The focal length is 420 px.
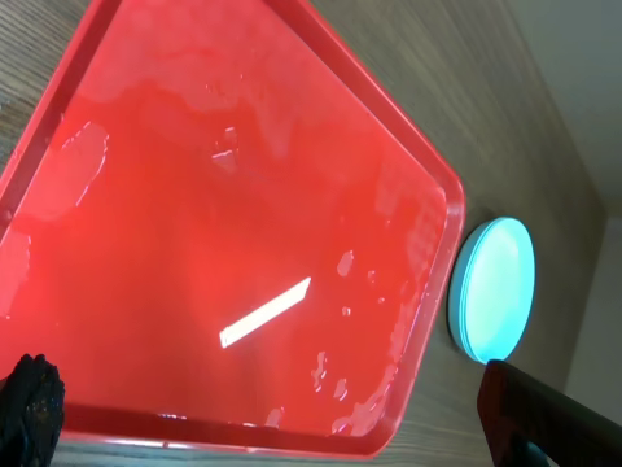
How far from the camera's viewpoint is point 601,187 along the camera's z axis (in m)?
0.860

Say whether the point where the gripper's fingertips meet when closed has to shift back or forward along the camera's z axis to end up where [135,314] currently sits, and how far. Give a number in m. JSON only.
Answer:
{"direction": "forward", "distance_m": 0.142}

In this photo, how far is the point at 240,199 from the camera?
279 mm

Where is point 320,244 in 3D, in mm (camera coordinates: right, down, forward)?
(7, 9, 340)

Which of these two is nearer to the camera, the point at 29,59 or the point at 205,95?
the point at 29,59

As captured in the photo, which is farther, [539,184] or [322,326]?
[539,184]

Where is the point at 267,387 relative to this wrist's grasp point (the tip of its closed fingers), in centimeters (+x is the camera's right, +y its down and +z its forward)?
(-2.3, 8.3, 22.4)

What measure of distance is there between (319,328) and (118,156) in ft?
0.690

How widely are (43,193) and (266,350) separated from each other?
0.614 ft

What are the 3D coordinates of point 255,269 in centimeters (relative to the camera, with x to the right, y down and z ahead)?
(-4.0, 2.5, 29.6)

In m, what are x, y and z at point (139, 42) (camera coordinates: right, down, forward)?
(-0.094, -0.104, 0.220)

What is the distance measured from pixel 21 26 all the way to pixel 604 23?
1.938 feet

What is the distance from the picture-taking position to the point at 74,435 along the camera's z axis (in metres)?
0.207

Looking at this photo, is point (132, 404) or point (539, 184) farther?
point (539, 184)

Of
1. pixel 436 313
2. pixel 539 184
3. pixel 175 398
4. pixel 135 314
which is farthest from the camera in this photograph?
pixel 539 184

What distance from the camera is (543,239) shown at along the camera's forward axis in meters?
0.704

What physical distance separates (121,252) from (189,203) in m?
0.051

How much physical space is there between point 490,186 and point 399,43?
244 millimetres

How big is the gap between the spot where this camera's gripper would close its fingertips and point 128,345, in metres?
0.174

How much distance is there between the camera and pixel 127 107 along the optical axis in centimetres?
22.0

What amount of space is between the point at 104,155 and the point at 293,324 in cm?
18.8

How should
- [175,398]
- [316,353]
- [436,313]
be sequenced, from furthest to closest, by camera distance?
[436,313]
[316,353]
[175,398]

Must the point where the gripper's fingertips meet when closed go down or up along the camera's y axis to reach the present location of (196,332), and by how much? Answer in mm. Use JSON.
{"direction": "down", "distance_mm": 30}

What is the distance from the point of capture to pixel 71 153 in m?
0.203

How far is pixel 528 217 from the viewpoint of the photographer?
0.644 metres

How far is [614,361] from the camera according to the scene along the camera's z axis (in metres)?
0.880

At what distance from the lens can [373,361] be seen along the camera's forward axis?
411 millimetres
